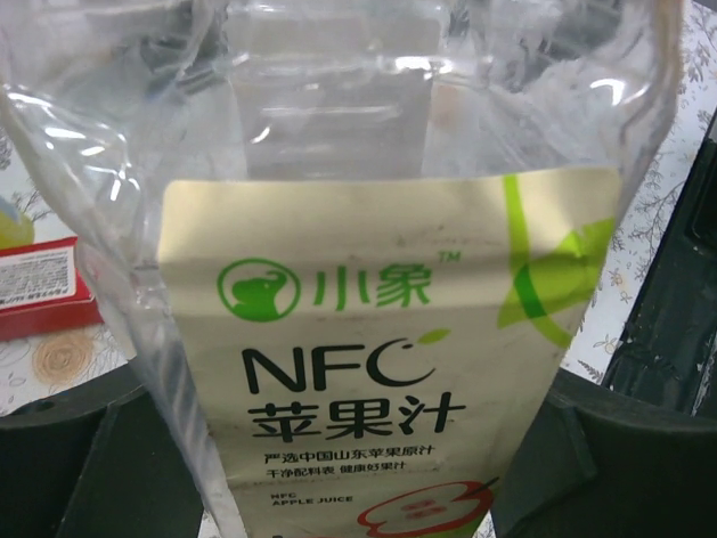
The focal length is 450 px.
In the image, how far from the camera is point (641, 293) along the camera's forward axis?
38.1 cm

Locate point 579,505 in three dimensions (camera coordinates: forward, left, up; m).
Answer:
(0.073, -0.037, -0.039)

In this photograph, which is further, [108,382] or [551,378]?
[108,382]

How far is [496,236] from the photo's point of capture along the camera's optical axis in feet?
0.16

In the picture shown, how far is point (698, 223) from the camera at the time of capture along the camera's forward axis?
0.41 m

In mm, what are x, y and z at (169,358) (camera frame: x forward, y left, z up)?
(60, 26, -12)

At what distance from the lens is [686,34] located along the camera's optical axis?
522 millimetres

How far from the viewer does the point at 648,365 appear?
0.36m

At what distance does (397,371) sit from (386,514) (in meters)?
0.04

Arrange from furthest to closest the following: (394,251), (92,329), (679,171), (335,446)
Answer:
(679,171)
(92,329)
(335,446)
(394,251)

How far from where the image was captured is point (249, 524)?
0.279 ft

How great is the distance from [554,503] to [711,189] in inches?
18.89

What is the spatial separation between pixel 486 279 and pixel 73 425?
6.2 centimetres

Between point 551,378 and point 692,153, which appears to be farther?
point 692,153

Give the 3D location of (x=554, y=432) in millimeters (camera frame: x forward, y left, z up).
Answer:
(77, -34, -28)

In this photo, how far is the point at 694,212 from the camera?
0.42 m

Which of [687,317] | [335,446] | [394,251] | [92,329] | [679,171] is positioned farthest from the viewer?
[679,171]

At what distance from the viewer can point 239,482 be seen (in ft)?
0.25

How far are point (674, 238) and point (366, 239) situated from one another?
46.0 cm

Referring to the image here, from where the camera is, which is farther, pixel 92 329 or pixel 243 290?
pixel 92 329

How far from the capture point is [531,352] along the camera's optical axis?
0.06 meters

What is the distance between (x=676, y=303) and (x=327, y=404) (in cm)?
42.1
